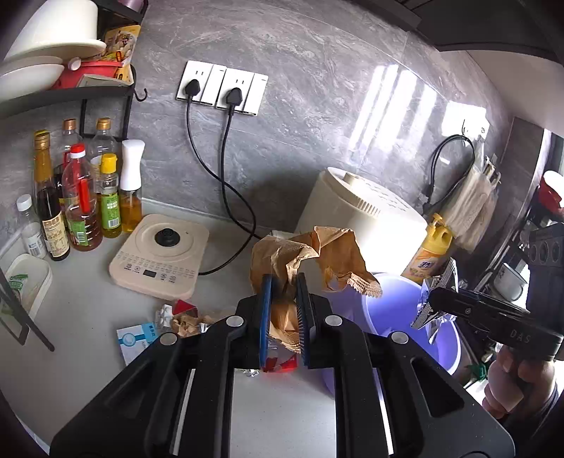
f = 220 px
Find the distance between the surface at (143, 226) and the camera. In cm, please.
roughly 41.7 cm

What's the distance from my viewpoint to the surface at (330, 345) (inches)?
roughly 2.8 in

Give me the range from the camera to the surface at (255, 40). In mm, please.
roughly 313 mm

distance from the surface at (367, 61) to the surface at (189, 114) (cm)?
roughly 39.9 cm

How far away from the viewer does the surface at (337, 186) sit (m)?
roughly 0.317 m

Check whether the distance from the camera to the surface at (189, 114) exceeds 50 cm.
no

